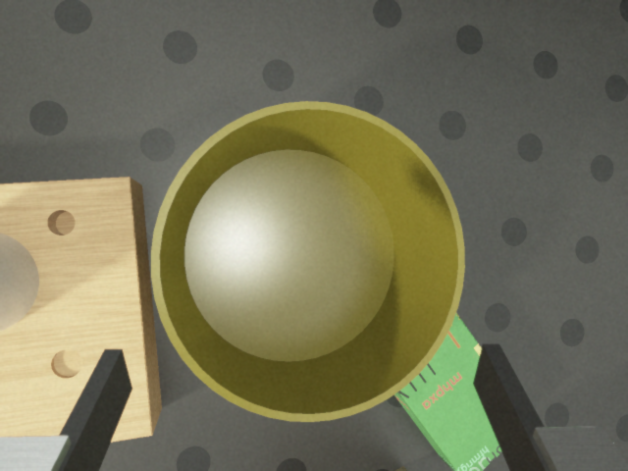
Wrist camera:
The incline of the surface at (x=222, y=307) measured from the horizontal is 0°.
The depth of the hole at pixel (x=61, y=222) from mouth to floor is 11 millimetres.
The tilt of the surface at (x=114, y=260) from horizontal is 0°.
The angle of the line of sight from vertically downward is 11°.
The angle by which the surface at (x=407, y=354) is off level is 89°.
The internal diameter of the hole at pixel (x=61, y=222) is 12 millimetres.
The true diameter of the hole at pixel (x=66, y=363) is 13 millimetres.
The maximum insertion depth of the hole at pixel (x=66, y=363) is 3 millimetres.
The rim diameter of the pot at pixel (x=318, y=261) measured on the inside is 130 millimetres.
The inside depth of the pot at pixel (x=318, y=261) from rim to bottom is 67 millimetres.
